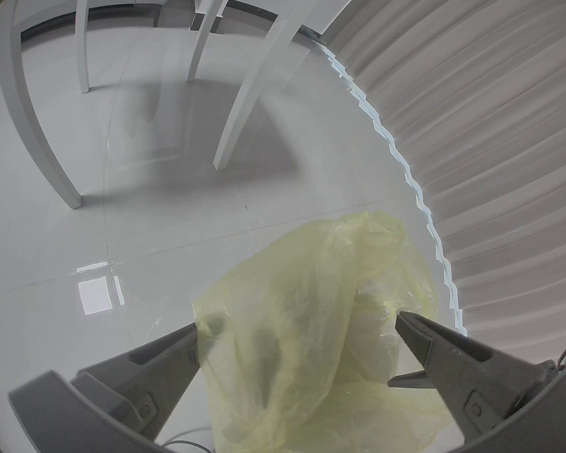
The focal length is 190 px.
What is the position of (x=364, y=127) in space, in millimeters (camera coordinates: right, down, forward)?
(496, -621, 1019)

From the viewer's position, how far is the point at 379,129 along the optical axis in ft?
3.849

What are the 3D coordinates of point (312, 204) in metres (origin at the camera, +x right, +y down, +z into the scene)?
(0.089, -0.066, 0.561)

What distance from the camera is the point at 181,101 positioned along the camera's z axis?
45.9 centimetres

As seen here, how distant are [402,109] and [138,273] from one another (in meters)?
1.554

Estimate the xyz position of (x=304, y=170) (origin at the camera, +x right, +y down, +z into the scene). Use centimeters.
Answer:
(6.7, -18.4, 59.6)

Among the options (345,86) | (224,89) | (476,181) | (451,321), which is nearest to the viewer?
(224,89)

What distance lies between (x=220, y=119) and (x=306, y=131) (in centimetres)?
33.9

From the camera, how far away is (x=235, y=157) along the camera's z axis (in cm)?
48.7

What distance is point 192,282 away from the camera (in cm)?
34.3

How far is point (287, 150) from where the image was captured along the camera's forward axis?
0.591 meters

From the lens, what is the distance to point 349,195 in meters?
0.672

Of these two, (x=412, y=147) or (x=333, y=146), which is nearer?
(x=333, y=146)

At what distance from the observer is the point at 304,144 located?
25.48 inches

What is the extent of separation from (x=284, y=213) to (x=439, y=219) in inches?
44.90

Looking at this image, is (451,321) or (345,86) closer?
(451,321)

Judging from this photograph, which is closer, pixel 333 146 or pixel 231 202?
pixel 231 202

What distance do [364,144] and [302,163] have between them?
53.9 centimetres

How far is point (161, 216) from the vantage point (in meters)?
0.352

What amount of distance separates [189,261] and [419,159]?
140.3cm

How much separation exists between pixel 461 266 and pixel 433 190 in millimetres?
548

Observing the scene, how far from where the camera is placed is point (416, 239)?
0.859 m

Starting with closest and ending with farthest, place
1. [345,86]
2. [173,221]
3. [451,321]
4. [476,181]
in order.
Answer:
[173,221] → [476,181] → [451,321] → [345,86]
